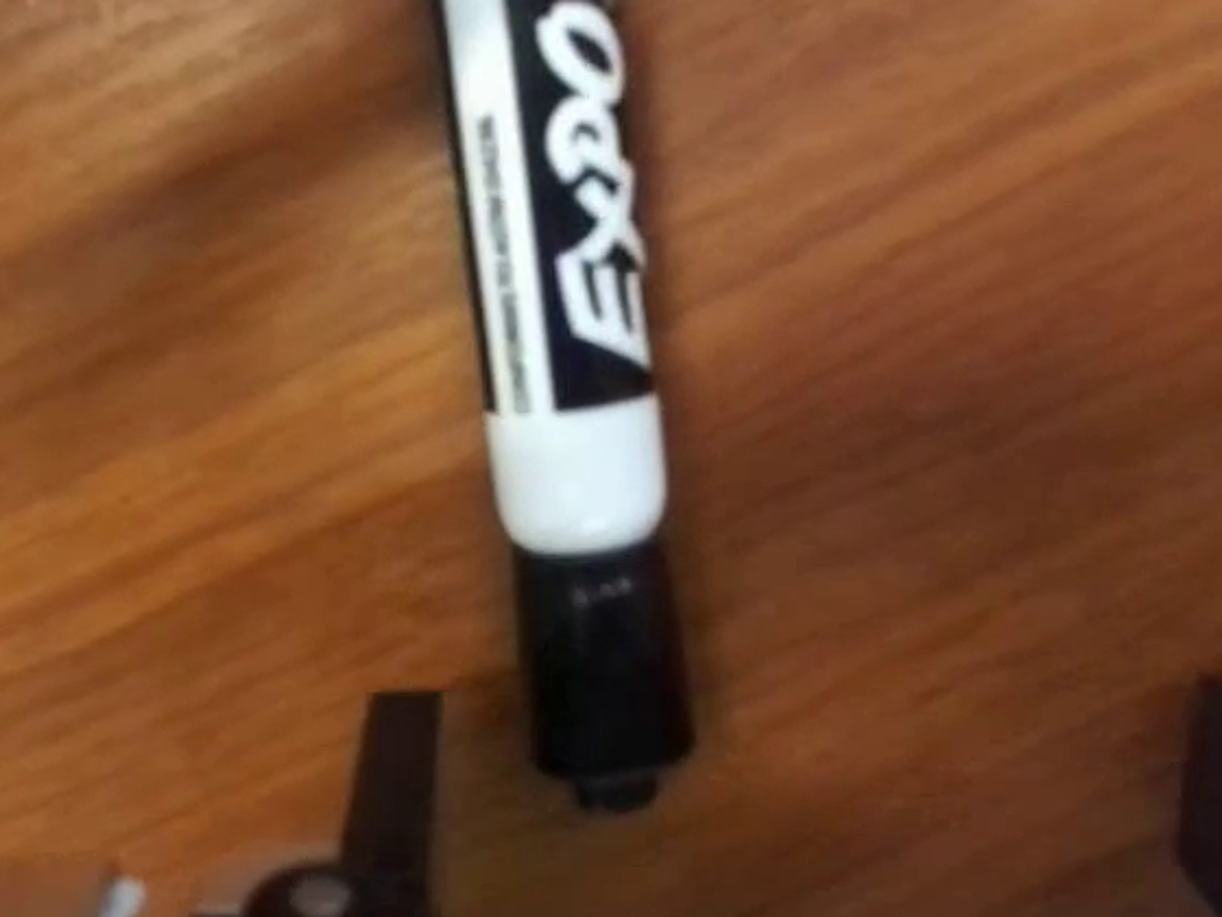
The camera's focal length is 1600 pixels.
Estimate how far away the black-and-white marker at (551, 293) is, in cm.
14.7
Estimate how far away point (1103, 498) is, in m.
0.165
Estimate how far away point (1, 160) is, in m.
0.168
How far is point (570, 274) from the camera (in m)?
0.147
